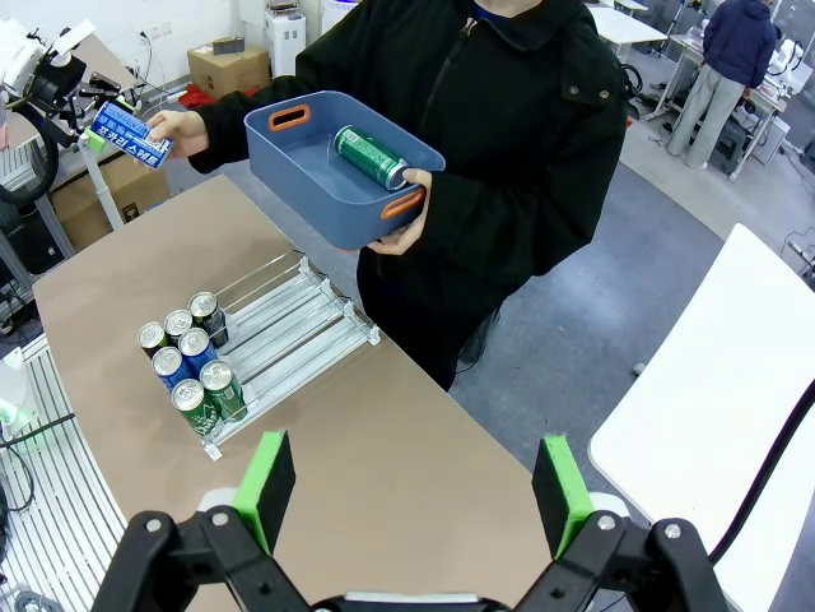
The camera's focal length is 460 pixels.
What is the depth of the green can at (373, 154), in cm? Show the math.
Actual size ≈ 5.3 cm
Opposite edges: (361, 171), (381, 144)
Size in the image = √((381 − 361)² + (171 − 144)²) = 34 px
Distance from the camera = focal length × actual size / size in the image = 460 × 5.3 / 34 = 71.7 cm
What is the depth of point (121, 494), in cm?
64.4
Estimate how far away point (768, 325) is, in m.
1.017
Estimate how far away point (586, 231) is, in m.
0.668
